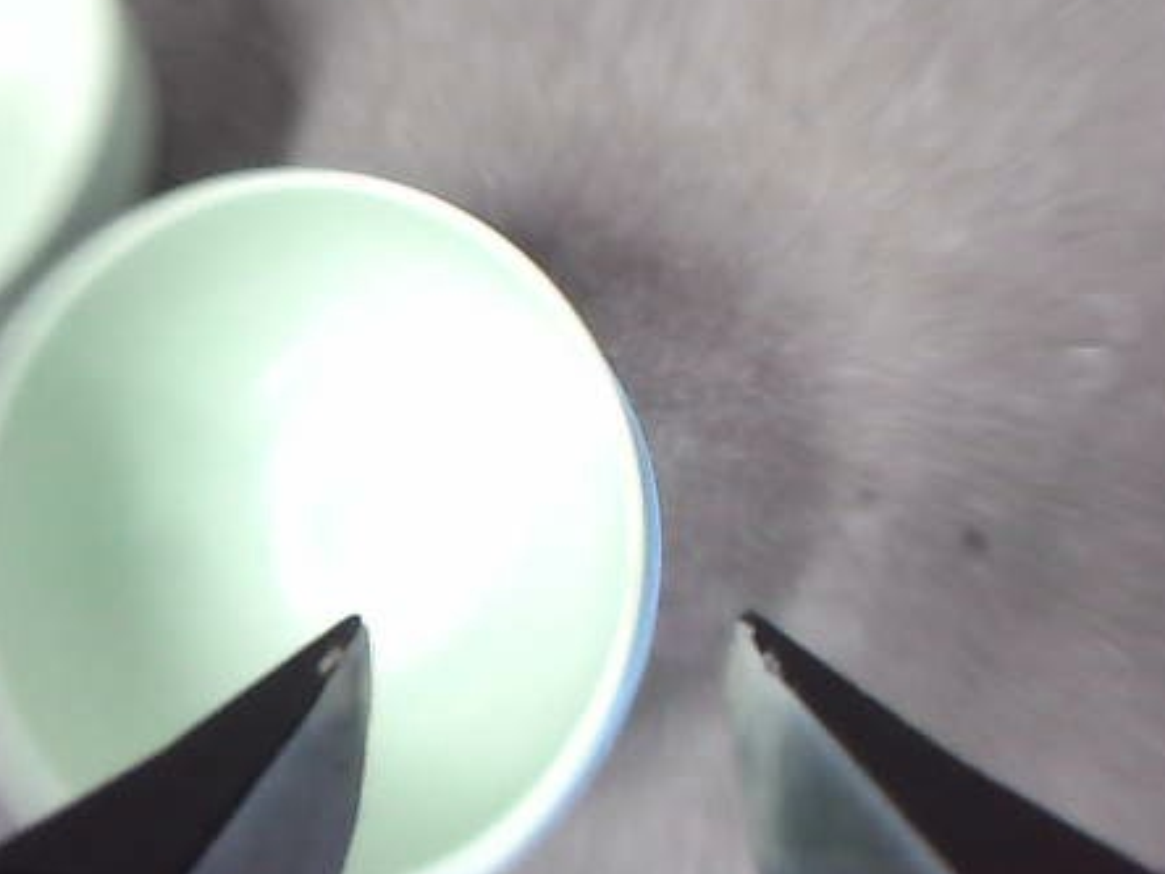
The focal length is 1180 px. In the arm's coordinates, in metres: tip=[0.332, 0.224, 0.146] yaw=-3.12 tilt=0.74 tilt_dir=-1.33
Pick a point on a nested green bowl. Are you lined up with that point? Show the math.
Nested green bowl: at (284, 502)
Where the gripper would land if lowered straight down: (664, 740)
Error right in the image ≈ -0.084 m
Error up in the image ≈ 0.052 m
Image right, in the arm's axes = (cos(yaw), sin(yaw)) = (cos(-3.12), sin(-3.12)) = (-1.000, -0.022)
Image up, in the arm's axes = (-sin(yaw), cos(yaw)) = (0.022, -1.000)
Move = error right · image right + error up · image up = -0.084 · (-1.000, -0.022) + 0.052 · (0.022, -1.000) = (0.085, -0.050) m
Goal = tip + move = (0.332, 0.224) + (0.085, -0.050) = (0.417, 0.174) m
Length of the move = √(0.085² + (-0.050)²) = 0.099 m
Lined up (within 0.02 m)? 0.099 ≥ 0.02, so no
